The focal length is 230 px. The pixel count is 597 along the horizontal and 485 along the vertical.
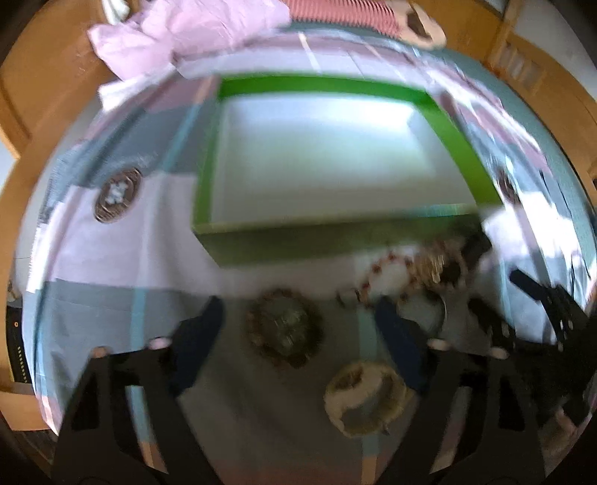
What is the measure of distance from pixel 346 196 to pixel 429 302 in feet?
0.46

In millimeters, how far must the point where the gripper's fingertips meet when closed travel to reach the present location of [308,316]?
64

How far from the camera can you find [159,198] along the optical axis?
0.22 meters

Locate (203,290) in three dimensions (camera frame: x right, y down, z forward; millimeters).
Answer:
(-83, 46, 188)

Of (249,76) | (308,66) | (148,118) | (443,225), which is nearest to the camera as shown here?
(443,225)

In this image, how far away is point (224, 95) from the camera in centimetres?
22.6

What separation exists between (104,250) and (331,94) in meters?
0.34

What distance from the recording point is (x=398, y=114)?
1.016 feet

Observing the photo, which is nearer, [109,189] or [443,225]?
[443,225]

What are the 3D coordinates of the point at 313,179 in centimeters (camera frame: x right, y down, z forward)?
(1.7, -6.4, 24.5)

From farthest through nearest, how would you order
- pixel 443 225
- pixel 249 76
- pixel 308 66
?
pixel 308 66
pixel 249 76
pixel 443 225

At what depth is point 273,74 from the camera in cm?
22.1

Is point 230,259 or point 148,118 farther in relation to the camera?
point 148,118

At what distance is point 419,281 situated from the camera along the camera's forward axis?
0.20 meters

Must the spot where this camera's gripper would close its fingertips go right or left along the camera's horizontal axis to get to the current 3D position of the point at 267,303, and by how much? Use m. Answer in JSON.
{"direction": "left", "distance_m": 0.026}

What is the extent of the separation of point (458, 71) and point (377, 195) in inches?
29.11

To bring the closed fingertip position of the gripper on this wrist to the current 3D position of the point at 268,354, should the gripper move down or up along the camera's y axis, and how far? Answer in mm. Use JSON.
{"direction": "down", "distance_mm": 61}

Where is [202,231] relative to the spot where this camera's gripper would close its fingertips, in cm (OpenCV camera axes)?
(-5.9, -3.9, 0.2)

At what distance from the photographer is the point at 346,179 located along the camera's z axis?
249mm

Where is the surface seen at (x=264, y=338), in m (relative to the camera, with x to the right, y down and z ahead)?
(-0.028, 0.084, 0.175)

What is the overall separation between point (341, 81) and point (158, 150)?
25.4 cm

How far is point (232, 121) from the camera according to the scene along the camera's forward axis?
274 mm

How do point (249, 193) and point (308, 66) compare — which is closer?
point (249, 193)

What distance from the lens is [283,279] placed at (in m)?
0.20

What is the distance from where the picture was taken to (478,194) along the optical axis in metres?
0.20

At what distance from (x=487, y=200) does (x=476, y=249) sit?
2.18 inches

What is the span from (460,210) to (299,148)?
0.19 meters
